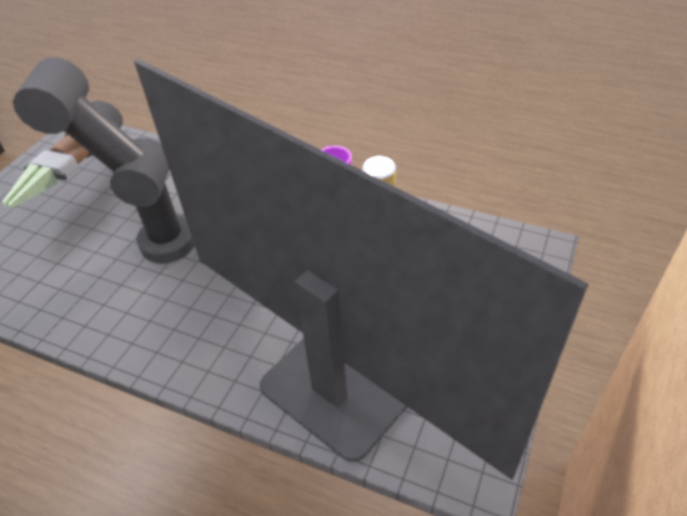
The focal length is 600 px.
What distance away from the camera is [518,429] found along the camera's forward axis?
0.679 metres

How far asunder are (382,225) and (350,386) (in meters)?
0.435

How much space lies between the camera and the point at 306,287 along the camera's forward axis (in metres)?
0.774

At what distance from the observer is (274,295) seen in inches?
36.33

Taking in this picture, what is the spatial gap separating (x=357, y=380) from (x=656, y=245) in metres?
1.919

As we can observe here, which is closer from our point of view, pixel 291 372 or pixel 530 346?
pixel 530 346

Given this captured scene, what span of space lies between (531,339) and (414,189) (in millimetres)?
2198

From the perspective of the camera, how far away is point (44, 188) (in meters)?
1.226

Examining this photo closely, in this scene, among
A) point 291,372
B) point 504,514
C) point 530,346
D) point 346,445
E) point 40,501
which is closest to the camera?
point 530,346

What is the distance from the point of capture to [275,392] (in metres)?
0.979

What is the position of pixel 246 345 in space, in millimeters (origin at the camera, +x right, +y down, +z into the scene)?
(-170, 154, 1058)

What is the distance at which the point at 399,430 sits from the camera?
3.065 feet

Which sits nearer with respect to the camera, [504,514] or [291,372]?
[504,514]

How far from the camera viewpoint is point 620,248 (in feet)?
7.935

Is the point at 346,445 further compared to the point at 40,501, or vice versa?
the point at 40,501

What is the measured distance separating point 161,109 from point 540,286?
54.9cm

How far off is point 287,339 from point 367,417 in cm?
21.2

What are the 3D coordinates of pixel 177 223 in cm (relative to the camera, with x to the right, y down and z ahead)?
(-32.8, -6.9, 119.6)

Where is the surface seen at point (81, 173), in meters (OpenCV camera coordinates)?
(-0.612, -0.199, 1.416)

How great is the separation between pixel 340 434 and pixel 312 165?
46.6cm

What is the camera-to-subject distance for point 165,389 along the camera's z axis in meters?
1.006

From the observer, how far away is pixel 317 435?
3.036ft

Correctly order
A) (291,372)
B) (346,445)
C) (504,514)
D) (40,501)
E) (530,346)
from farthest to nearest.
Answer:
(40,501), (291,372), (346,445), (504,514), (530,346)
